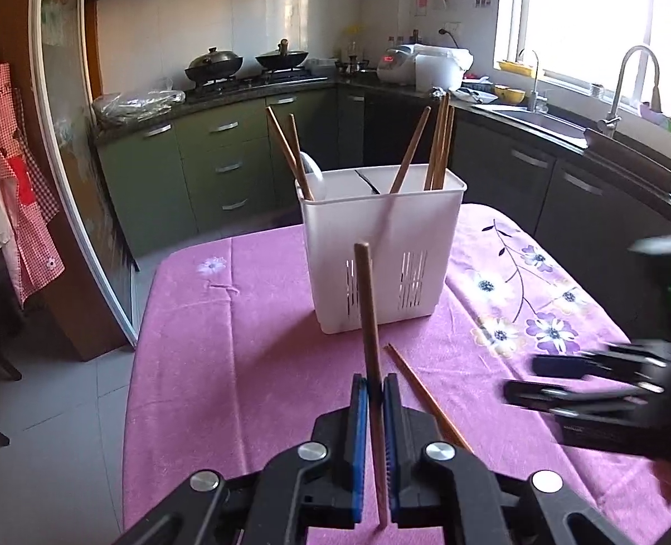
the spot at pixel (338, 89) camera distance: 168 centimeters.
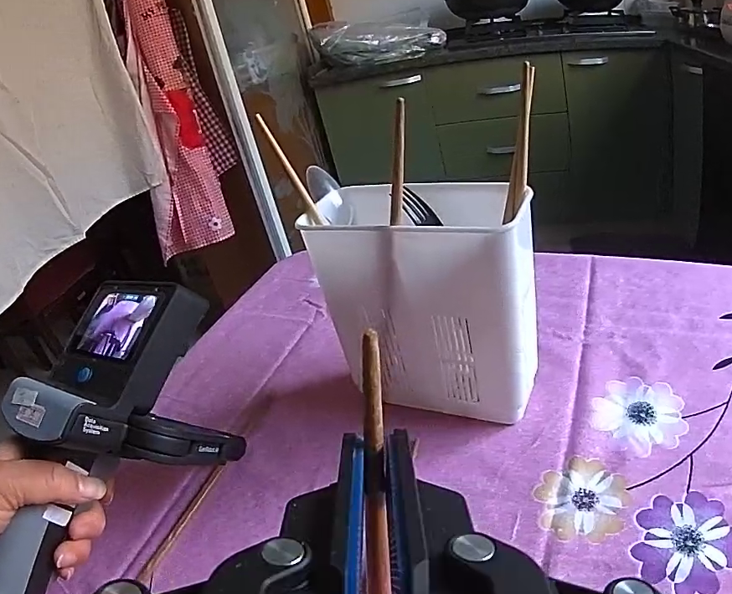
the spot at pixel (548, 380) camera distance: 38 centimeters.
